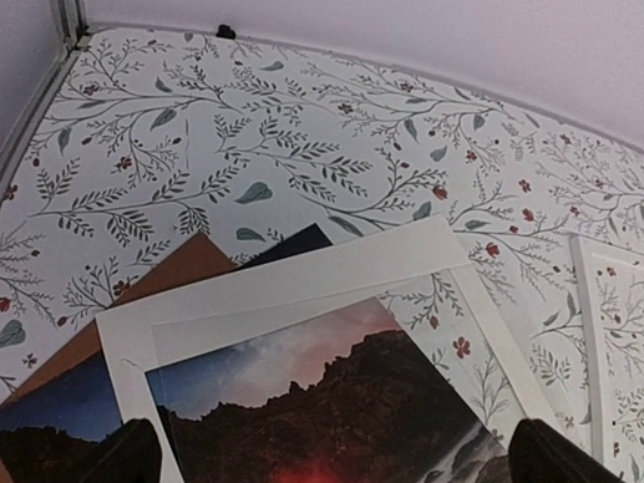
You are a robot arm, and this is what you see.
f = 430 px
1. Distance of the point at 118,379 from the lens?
25.1 cm
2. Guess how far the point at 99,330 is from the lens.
26.2 cm
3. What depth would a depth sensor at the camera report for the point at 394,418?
28.1 cm
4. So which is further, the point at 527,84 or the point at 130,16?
The point at 527,84
